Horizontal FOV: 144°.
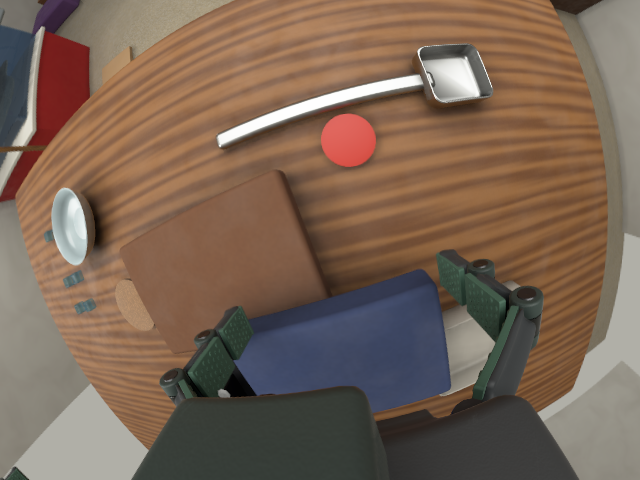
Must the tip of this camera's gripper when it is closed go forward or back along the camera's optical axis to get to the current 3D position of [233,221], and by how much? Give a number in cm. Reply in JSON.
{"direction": "forward", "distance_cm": 5.0}

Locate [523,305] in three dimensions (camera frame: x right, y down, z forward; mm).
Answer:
(79, 25, 75)

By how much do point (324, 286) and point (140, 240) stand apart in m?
0.203

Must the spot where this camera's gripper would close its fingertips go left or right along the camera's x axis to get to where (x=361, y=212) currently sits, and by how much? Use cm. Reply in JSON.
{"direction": "right", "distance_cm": 2.6}

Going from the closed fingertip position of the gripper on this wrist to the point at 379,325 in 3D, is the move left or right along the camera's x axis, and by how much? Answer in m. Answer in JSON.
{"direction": "right", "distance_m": 0.032}

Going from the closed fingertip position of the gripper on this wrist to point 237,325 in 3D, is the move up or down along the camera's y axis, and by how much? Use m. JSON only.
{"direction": "down", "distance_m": 0.019}

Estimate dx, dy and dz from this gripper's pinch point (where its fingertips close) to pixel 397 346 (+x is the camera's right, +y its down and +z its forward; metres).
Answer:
(0.049, 0.047, 0.021)

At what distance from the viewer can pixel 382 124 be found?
217 millimetres

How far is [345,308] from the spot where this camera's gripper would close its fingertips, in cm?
2.8

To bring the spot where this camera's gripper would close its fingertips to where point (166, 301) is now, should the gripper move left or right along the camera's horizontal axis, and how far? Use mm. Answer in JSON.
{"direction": "left", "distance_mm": 185}

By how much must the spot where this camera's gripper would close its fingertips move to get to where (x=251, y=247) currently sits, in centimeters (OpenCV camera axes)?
(-7.5, -3.2, 5.5)

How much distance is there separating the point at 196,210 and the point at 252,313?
0.113 m

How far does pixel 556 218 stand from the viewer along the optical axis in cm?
22.1

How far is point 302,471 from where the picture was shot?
0.058 ft

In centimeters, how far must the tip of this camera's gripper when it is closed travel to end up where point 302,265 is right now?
6.5

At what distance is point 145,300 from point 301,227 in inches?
8.24

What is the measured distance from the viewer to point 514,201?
223mm

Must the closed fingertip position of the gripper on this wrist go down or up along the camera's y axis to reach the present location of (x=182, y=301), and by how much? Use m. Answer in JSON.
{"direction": "down", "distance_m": 0.027}

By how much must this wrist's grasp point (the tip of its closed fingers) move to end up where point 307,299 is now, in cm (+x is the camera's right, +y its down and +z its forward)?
(-2.5, 1.6, 6.3)

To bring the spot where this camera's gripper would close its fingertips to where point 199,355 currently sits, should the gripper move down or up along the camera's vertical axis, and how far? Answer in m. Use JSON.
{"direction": "down", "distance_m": 0.023}
